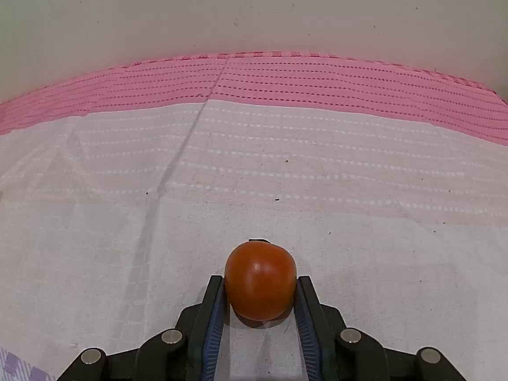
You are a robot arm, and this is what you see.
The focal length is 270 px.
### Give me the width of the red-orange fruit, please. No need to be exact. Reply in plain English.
The span of the red-orange fruit from edge to edge is 30 millimetres.

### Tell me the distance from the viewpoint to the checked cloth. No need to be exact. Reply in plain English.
In this image, the depth of the checked cloth is roughly 186 millimetres.

